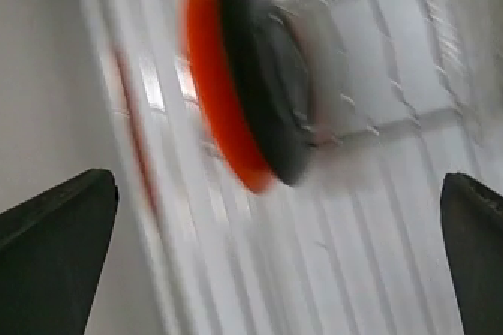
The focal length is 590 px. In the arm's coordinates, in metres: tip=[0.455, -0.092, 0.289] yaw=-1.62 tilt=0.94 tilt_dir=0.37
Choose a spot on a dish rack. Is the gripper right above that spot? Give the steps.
Dish rack: pixel (309, 304)
Where the gripper would land: (494, 126)
Error right in the image ≈ -0.143 m
Error up in the image ≈ -0.148 m
Image right, in the arm's axes = (cos(yaw), sin(yaw)) = (cos(-1.62), sin(-1.62)) = (-0.049, -0.999)
Image up, in the arm's axes = (-sin(yaw), cos(yaw)) = (0.999, -0.049)
Move = error right × image right + error up × image up = -0.143 × (-0.049, -0.999) + (-0.148) × (0.999, -0.049) = (-0.141, 0.150) m
Goal = tip + move = (0.455, -0.092) + (-0.141, 0.150) = (0.314, 0.058) m
Length of the move = √((-0.141)² + 0.150²) = 0.206 m
Lined up (within 0.02 m)? 0.206 ≥ 0.02, so no
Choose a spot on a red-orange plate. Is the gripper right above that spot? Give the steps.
Red-orange plate: pixel (205, 53)
Where the gripper would land: (494, 126)
Error right in the image ≈ -0.130 m
Error up in the image ≈ 0.045 m
Image right, in the arm's axes = (cos(yaw), sin(yaw)) = (cos(-1.62), sin(-1.62)) = (-0.049, -0.999)
Image up, in the arm's axes = (-sin(yaw), cos(yaw)) = (0.999, -0.049)
Move = error right × image right + error up × image up = -0.130 × (-0.049, -0.999) + 0.045 × (0.999, -0.049) = (0.051, 0.128) m
Goal = tip + move = (0.455, -0.092) + (0.051, 0.128) = (0.506, 0.036) m
Length of the move = √(0.051² + 0.128²) = 0.138 m
Lined up (within 0.02 m)? 0.138 ≥ 0.02, so no
